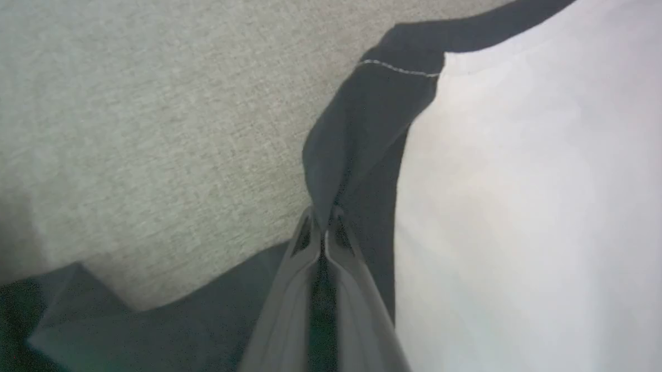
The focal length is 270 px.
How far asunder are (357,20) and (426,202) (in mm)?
92

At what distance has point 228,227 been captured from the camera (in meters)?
0.10

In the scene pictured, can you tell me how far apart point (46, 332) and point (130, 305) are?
0.03 m

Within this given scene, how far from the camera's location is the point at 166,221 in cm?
10.4

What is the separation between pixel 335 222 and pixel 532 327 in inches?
3.40

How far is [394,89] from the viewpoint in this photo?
0.375 feet

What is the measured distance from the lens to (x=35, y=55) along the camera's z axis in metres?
0.12

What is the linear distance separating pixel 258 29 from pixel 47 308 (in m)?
0.14

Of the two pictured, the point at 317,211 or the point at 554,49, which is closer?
the point at 317,211

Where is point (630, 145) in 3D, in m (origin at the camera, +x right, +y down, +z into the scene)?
(0.135, -0.018, 0.115)

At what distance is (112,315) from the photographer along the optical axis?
95mm

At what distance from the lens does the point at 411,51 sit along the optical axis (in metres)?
0.12

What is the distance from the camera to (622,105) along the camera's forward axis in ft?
0.39

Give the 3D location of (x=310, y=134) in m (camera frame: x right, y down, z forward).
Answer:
(-0.008, -0.021, 0.110)

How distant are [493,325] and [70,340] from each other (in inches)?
5.86

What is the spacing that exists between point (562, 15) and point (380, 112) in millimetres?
110

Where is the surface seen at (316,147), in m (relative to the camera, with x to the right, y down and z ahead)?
(-0.006, -0.015, 0.108)

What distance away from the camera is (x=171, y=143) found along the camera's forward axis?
0.11m

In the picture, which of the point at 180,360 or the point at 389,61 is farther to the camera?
the point at 389,61

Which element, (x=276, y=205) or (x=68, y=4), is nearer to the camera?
(x=276, y=205)

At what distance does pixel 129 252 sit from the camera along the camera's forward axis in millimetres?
102
